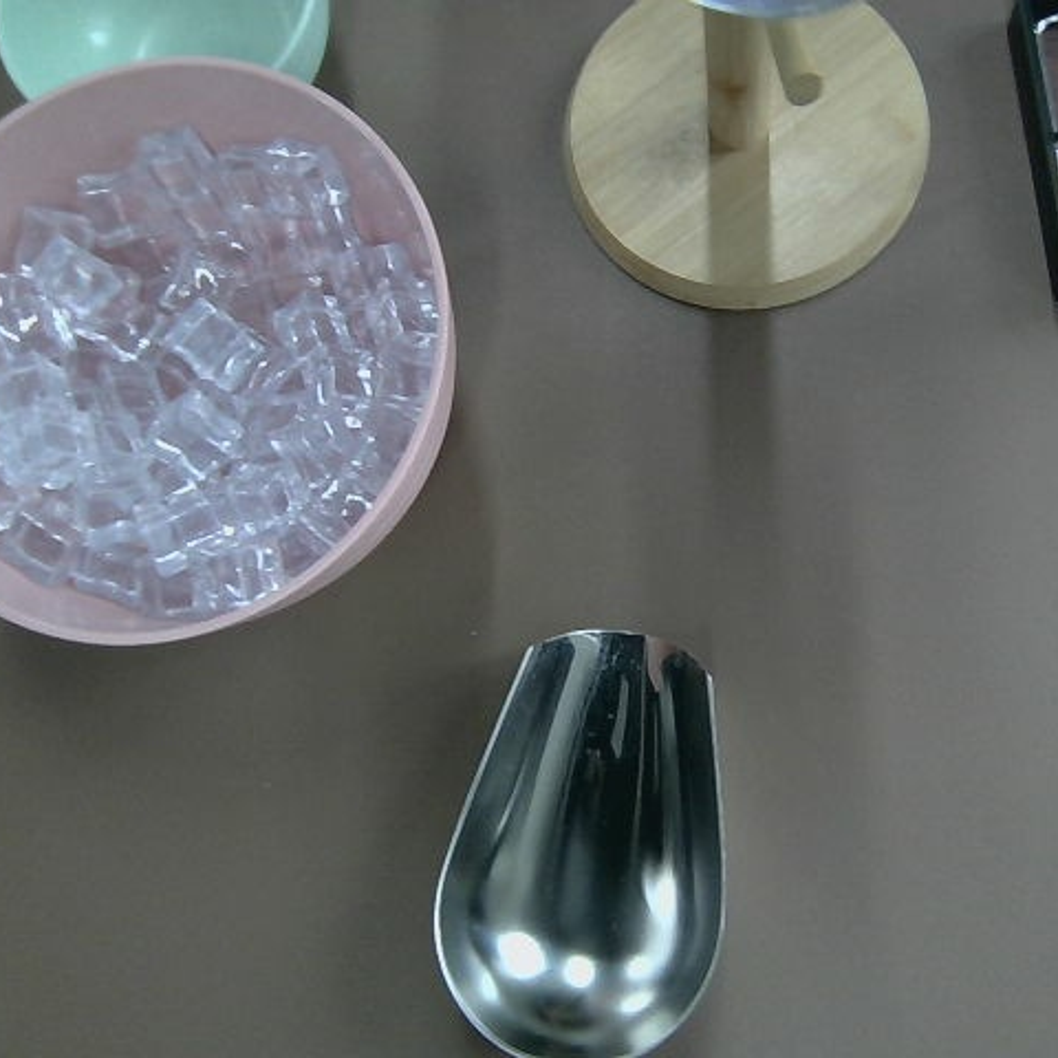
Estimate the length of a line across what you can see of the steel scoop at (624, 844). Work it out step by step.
Actual size ≈ 9.3 cm
Opposite edges: (452, 844), (721, 844)
Apparent size = 721 - 452 = 269 px
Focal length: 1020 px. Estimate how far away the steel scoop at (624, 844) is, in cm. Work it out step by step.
Depth = focal length * actual size / apparent size = 1020 * 9.3 / 269 = 35.3 cm
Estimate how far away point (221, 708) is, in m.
0.403
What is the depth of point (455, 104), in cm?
43.8
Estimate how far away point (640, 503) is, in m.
0.401
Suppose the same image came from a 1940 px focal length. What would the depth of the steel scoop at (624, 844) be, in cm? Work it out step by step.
Depth = focal length * actual size / apparent size = 1940 * 9.3 / 269 = 67.1 cm
